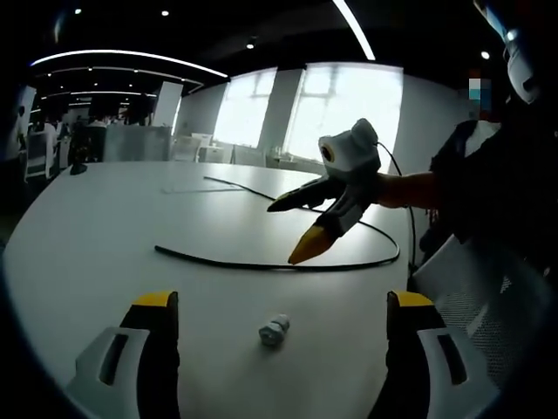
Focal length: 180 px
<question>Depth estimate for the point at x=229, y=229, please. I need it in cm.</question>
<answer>Approximately 34.9 cm.</answer>
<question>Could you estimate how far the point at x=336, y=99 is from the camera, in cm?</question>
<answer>Approximately 244.0 cm.</answer>
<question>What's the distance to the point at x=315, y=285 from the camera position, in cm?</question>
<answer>Approximately 24.8 cm.</answer>
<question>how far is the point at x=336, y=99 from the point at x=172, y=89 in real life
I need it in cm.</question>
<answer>Approximately 540.0 cm.</answer>
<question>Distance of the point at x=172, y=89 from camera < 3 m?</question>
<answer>No.</answer>
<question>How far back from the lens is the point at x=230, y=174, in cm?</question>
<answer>Approximately 90.2 cm.</answer>
